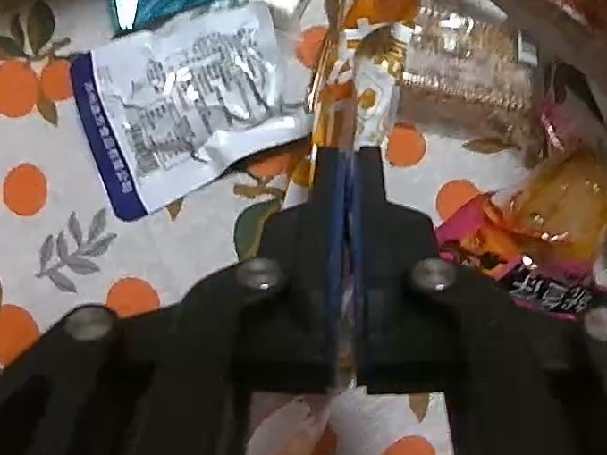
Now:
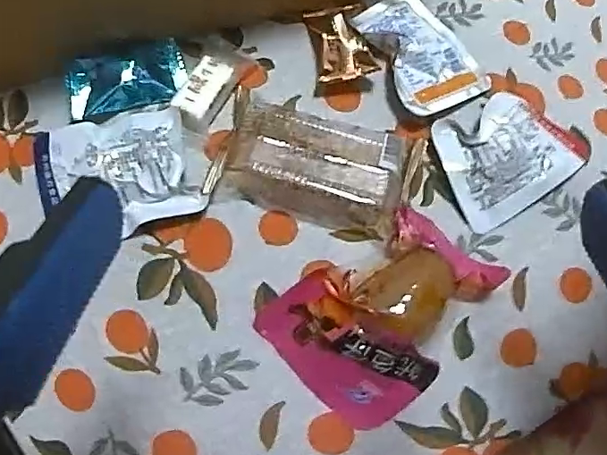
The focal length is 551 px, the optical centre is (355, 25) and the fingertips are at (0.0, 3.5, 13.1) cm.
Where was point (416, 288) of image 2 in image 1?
[591, 203]
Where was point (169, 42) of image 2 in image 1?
out of view
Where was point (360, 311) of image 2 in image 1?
[530, 239]
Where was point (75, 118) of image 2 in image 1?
[123, 28]
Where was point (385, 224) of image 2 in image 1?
[523, 129]
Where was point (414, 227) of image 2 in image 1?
[561, 130]
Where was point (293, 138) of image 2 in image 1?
[417, 30]
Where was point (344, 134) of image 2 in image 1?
[468, 23]
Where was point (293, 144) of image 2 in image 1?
[419, 38]
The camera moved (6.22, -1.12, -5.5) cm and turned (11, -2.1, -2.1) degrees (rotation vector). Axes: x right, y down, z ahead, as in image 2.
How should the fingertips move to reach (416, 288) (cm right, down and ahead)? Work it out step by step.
Same point in image 1: (591, 203)
Lens distortion: too large to triangulate
Depth ~ 21.5 cm
Right of the camera ~ 2.6 cm
Down from the camera ~ 11.2 cm
From the fingertips = (right, down, depth) - fingertips = (2.6, 11.2, 21.5) - (0.0, 3.5, 13.1) = (2.6, 7.7, 8.4) cm
If I closed now, would that point be between the fingertips? no
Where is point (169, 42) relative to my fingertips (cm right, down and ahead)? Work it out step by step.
Same point in image 1: out of view, so can't triangulate
Depth ~ 30.6 cm
Right of the camera ~ -10.7 cm
Down from the camera ~ 1.0 cm
From the fingertips = (right, down, depth) - fingertips = (-10.7, 1.0, 30.6) - (0.0, 3.5, 13.1) = (-10.7, -2.5, 17.5) cm
If I closed now, would that point be between the fingertips? no
